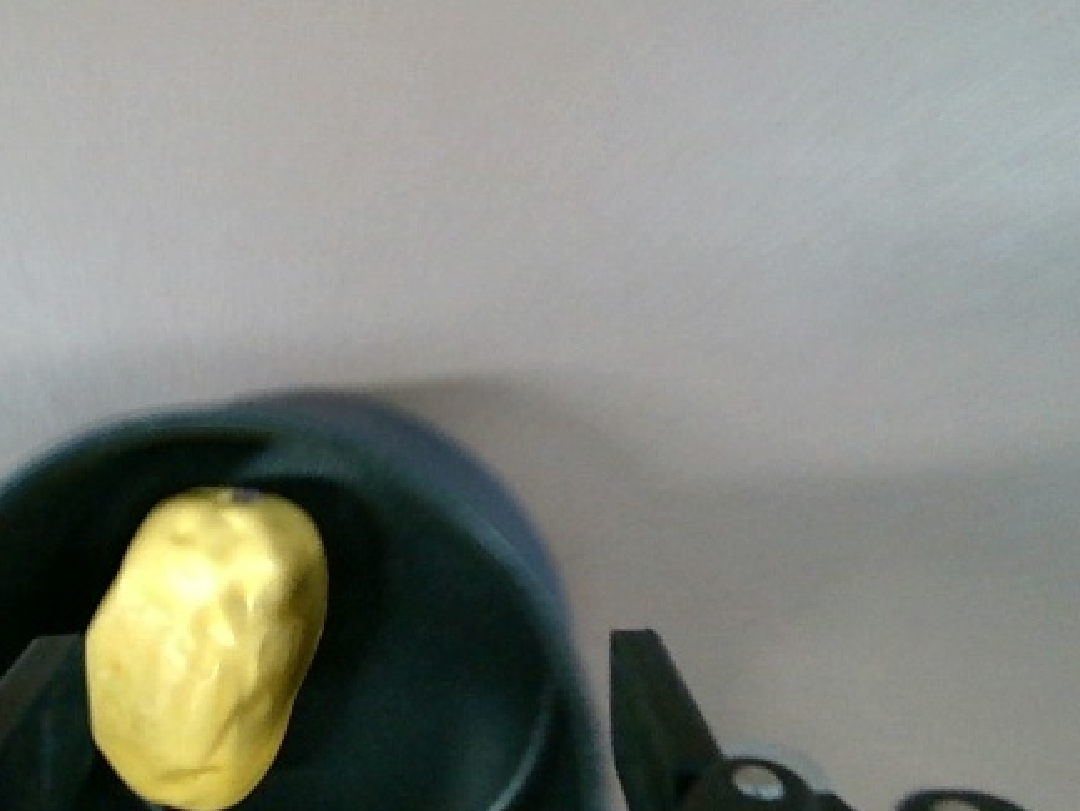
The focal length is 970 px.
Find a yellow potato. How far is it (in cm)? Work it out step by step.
Pixel: (203, 630)
Endpoints: (144, 798), (254, 493)
Span in the image = √((254 - 144)² + (798 - 493)²) = 324 px
Actual span ≈ 7.7 cm
Distance = focal length × actual span / span in the image = 970 × 7.7 / 324 = 23.1 cm
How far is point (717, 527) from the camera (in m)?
0.274
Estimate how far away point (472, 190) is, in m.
0.282
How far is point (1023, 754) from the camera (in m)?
0.263
